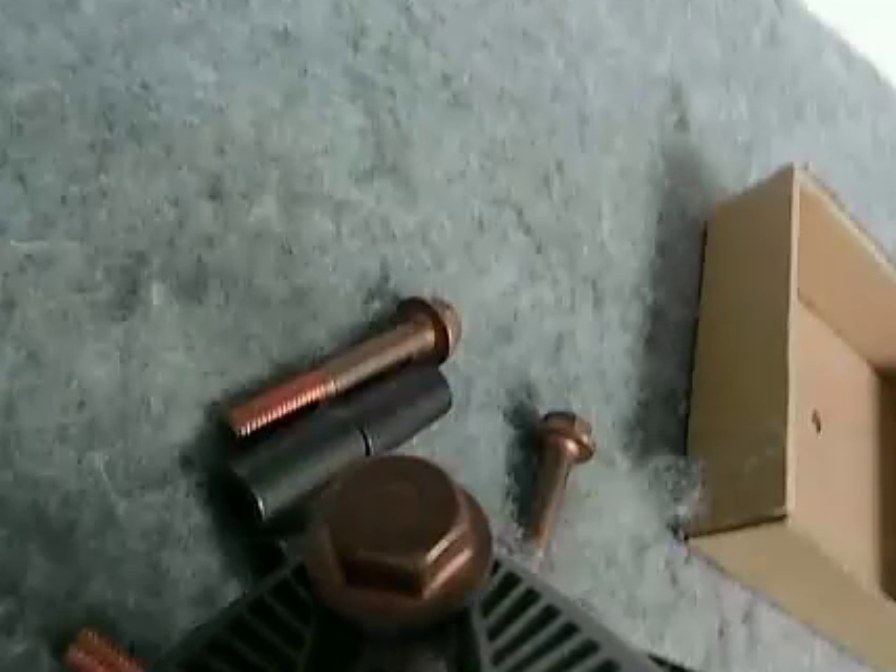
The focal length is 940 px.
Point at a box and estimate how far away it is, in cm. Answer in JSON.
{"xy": [838, 437], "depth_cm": 39.5}
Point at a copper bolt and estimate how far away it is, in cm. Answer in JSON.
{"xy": [427, 326], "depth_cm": 24.6}
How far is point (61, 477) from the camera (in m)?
0.186
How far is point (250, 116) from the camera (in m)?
0.242
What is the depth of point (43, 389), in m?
0.188
